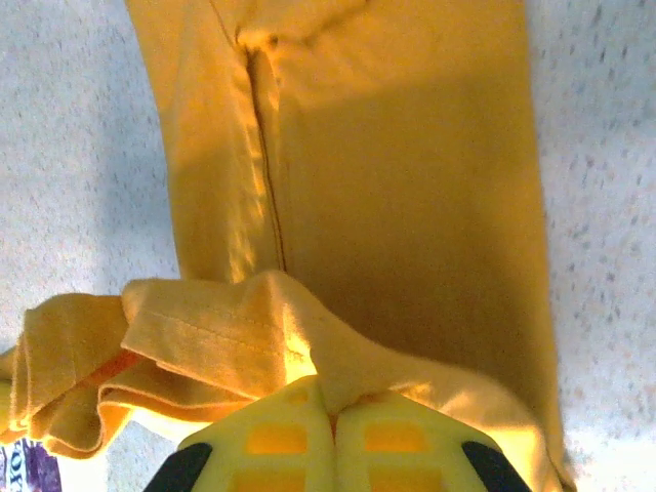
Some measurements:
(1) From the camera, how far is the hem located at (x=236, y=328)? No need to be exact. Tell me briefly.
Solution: Looks like 121 mm.
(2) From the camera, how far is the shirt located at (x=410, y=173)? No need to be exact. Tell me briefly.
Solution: Looks like 185 mm.
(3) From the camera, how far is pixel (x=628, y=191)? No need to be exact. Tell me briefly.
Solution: Looks like 146 mm.
